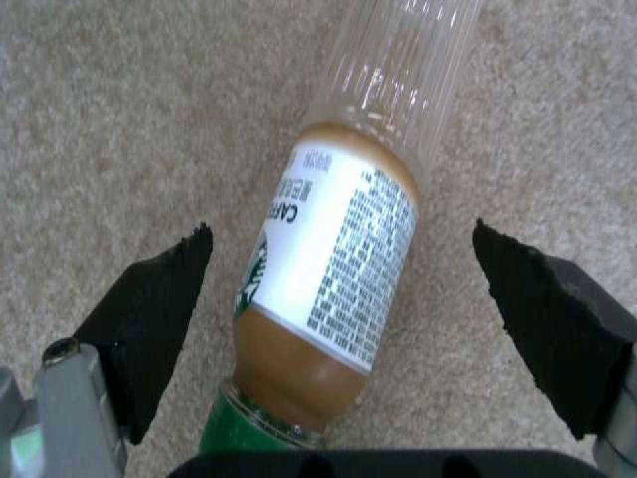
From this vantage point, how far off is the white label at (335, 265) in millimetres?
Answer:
approx. 98 mm
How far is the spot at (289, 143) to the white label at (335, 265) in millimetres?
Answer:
approx. 81 mm
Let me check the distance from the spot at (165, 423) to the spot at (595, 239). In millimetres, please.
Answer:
approx. 198 mm
